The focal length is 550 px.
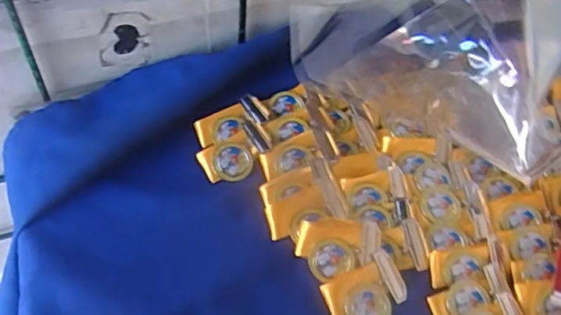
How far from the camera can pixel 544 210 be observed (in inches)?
19.79

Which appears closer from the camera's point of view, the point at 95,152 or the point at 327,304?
the point at 327,304

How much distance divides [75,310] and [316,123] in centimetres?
27.4

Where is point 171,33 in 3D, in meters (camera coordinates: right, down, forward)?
(-0.112, -0.129, 0.574)

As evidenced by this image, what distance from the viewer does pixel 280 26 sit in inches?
24.07

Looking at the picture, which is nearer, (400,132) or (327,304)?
(327,304)

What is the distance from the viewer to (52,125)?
52.6 centimetres

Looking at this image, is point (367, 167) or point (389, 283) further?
point (367, 167)

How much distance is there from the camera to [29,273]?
44.9 centimetres

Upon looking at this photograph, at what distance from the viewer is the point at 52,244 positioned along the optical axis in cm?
46.5

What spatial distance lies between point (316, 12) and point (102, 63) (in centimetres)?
23.7

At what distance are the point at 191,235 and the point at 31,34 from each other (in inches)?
9.68

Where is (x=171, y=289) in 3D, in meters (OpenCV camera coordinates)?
(-0.089, 0.108, 0.452)

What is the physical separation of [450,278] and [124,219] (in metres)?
0.285

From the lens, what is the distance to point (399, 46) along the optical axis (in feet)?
1.520

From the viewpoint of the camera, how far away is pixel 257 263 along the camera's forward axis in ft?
1.548

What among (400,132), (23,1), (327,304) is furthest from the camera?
(400,132)

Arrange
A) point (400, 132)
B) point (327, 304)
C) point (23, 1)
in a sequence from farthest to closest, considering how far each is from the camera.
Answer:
point (400, 132)
point (23, 1)
point (327, 304)

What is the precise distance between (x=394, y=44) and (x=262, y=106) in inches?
5.82

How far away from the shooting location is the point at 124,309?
440mm

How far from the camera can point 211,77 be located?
0.557 metres

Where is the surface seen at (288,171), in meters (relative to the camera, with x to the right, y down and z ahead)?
(0.008, 0.013, 0.518)

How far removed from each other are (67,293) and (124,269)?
0.154 ft
